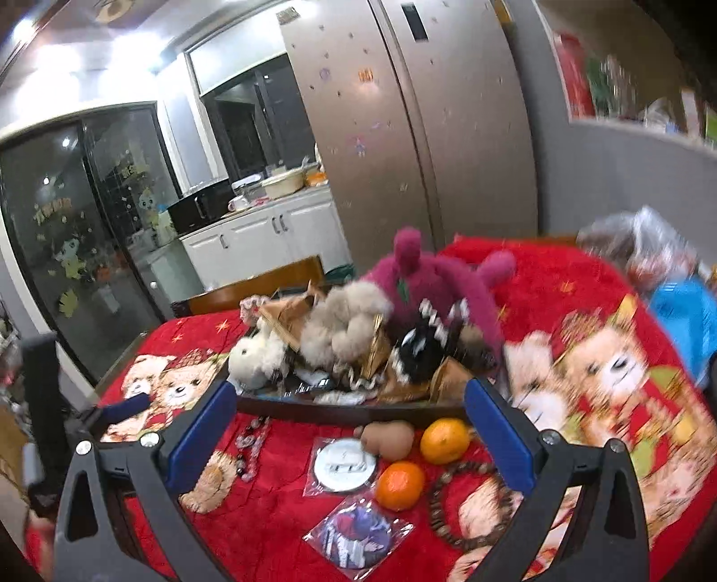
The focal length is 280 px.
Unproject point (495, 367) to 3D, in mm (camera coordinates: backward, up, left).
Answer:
(-183, -51, -109)

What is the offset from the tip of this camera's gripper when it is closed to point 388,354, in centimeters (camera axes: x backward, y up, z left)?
(-13.1, -1.6, -3.4)

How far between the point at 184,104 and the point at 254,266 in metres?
1.564

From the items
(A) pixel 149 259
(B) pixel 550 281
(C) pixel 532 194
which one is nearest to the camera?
(B) pixel 550 281

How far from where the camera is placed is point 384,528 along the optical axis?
0.149m

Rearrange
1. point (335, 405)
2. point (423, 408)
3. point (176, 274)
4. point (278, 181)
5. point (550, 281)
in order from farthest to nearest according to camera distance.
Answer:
point (176, 274) > point (278, 181) > point (550, 281) > point (335, 405) > point (423, 408)

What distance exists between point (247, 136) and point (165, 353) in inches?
78.35

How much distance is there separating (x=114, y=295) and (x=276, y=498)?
191.7 centimetres

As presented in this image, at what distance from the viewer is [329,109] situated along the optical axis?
900 mm

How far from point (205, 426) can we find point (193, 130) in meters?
2.454

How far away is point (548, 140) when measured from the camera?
0.741 meters

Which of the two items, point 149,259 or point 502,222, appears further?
point 149,259

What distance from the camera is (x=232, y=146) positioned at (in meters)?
1.840

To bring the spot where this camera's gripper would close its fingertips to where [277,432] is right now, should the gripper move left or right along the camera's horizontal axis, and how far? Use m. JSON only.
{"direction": "left", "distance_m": 0.078}

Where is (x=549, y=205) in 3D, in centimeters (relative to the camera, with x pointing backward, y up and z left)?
(-91.3, 40.6, -85.7)

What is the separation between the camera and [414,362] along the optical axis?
0.220 meters

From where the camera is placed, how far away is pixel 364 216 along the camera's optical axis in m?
1.144

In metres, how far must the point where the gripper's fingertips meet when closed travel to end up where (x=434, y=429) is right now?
0.105

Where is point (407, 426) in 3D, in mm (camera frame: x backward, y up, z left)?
(-202, -102, -45)

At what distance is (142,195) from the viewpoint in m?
1.508

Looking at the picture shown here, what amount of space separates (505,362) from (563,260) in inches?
10.34

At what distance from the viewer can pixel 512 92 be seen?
0.708 metres

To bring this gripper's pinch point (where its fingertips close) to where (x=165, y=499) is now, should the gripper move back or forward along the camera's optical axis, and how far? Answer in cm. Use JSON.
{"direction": "back", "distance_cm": 8.9}

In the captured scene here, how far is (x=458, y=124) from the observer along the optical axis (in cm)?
84.7

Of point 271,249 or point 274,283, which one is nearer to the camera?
point 274,283

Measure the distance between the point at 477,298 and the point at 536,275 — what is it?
175 mm
